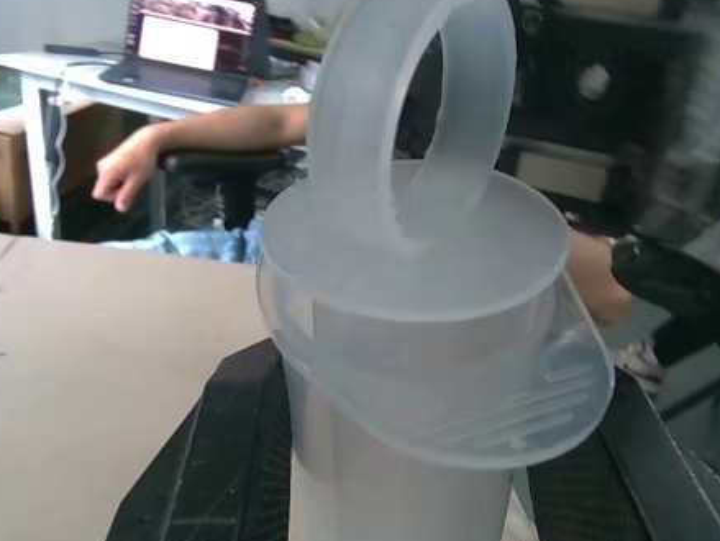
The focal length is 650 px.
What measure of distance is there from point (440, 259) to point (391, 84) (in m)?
0.021

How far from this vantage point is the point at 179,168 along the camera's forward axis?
1129 millimetres

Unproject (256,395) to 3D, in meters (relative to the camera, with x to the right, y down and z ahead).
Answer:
(-0.012, 0.015, 0.076)

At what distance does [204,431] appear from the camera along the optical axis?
0.229 ft

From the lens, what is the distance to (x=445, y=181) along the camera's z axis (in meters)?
0.091

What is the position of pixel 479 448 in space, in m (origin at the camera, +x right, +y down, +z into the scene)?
(0.013, 0.019, 0.069)

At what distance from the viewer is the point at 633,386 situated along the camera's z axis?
77 millimetres

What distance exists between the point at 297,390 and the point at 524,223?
0.119 feet

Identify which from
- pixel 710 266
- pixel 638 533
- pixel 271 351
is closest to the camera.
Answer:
pixel 638 533

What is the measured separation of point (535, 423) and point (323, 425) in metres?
0.026

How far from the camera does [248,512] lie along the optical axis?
61 mm

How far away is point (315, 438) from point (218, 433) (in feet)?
0.056

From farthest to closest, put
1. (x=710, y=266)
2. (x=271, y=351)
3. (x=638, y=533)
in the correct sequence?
1. (x=710, y=266)
2. (x=271, y=351)
3. (x=638, y=533)

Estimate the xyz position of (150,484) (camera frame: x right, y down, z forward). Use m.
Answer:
(-0.022, 0.022, 0.064)

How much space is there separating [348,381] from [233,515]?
0.068 ft

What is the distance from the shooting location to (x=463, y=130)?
0.091 m

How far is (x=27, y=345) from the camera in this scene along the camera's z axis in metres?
0.417

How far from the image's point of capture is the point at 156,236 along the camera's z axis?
109.4 centimetres

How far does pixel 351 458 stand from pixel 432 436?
0.015 metres

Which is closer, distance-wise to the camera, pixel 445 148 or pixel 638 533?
pixel 638 533

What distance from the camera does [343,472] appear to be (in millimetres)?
83

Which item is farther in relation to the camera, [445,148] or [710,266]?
[710,266]
